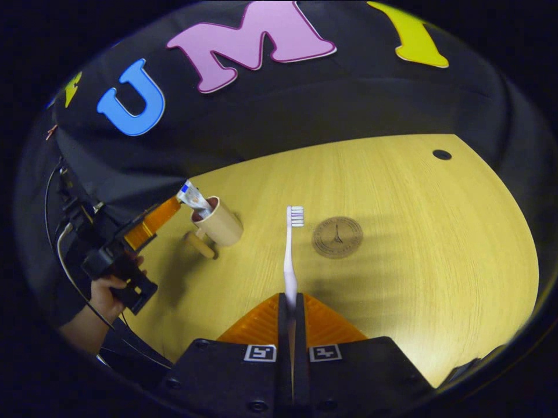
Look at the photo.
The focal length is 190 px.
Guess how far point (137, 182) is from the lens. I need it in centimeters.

69 centimeters

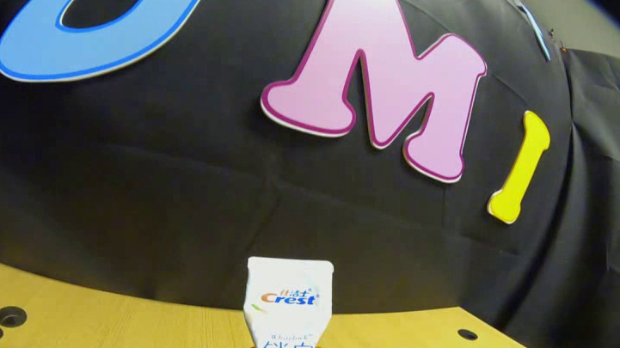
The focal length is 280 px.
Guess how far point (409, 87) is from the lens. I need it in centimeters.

35 centimeters

